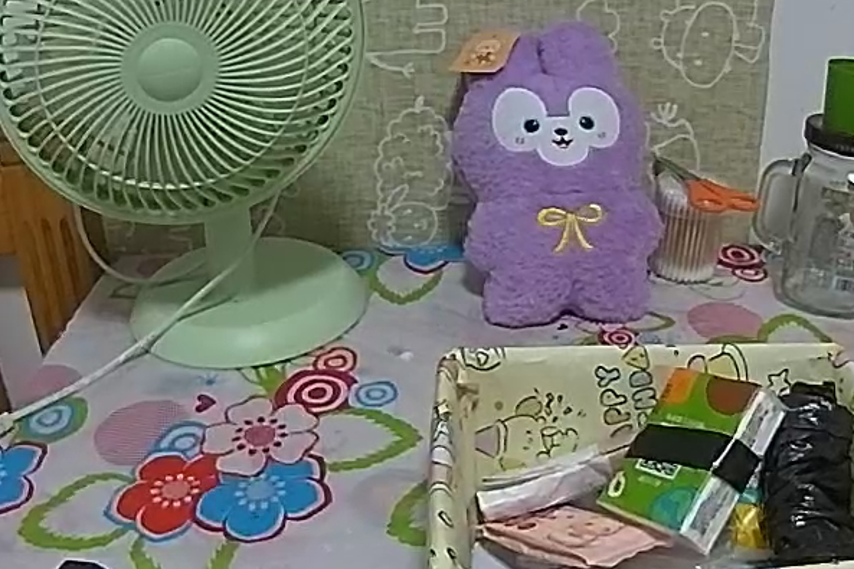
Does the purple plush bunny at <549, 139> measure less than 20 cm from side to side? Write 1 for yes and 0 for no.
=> 1
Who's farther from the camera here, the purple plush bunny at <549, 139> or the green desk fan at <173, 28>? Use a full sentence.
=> Comparing how far the purple plush bunny at <549, 139> and the green desk fan at <173, 28> are from the camera, the farther is the purple plush bunny.
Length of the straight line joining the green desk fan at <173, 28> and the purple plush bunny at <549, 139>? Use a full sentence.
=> A string stretched from the green desk fan at <173, 28> to the purple plush bunny at <549, 139> would measure 278 mm.
